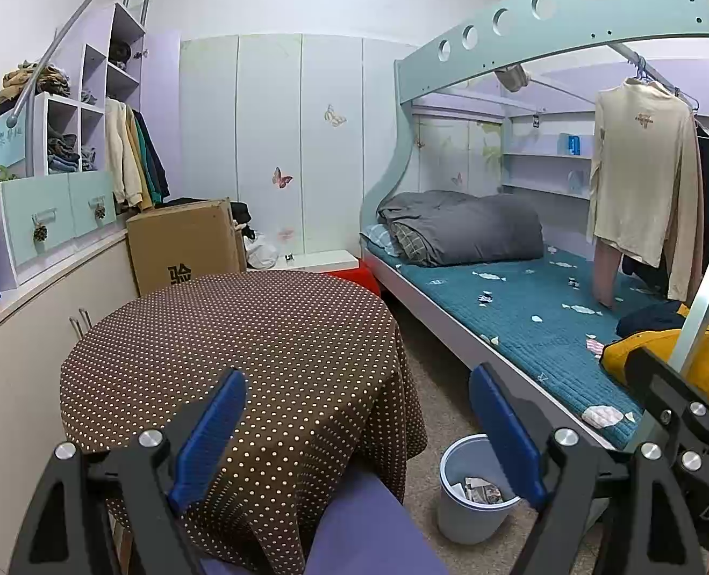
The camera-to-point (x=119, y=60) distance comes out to 1.12m.
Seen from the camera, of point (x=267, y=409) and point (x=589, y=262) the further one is point (x=589, y=262).
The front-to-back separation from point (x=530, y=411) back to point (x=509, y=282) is 1.31m.
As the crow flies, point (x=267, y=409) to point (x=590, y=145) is 2.08m.
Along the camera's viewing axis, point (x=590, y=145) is 1.44m out.
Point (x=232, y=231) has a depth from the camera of 1.43m.
